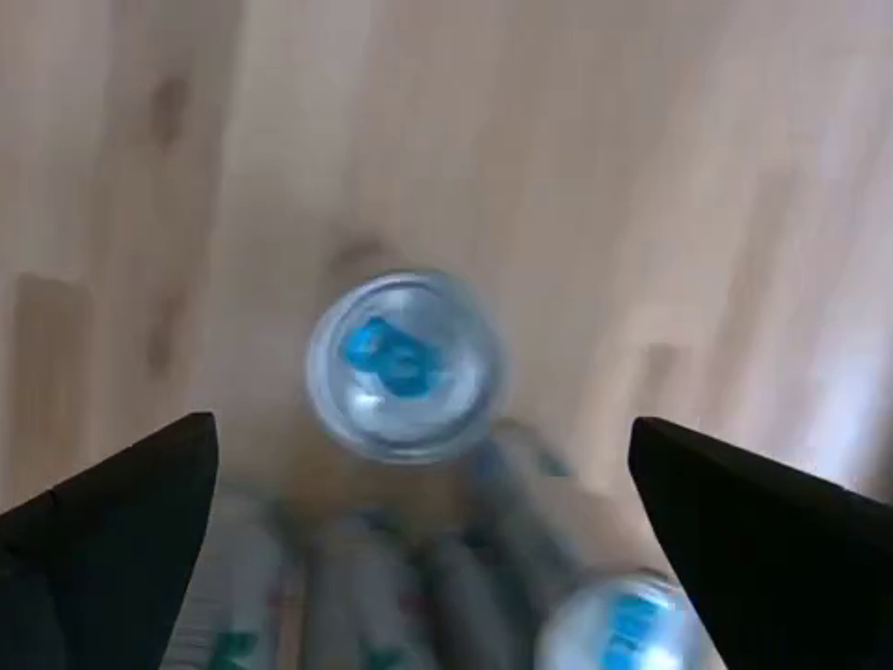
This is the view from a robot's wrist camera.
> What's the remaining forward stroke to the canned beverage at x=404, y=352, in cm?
5.6 centimetres
